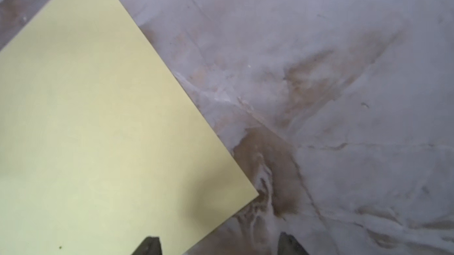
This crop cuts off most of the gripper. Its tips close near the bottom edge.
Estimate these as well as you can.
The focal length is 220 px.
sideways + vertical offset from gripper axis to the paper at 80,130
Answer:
78 millimeters to the left and 30 millimeters up
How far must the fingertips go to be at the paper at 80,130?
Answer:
94 millimeters
